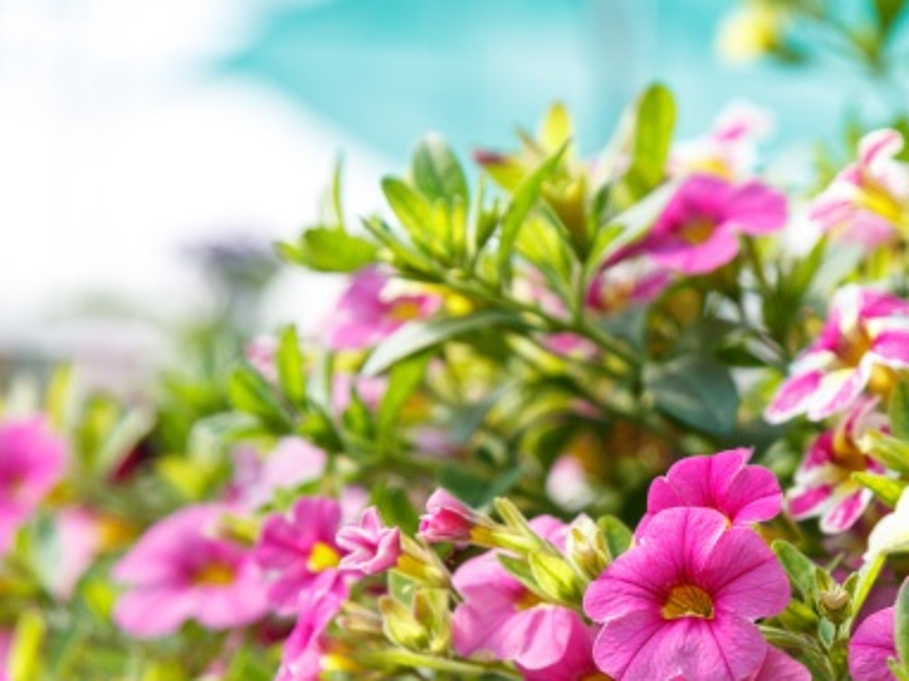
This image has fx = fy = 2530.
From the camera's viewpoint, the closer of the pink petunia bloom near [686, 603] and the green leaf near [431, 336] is the pink petunia bloom.
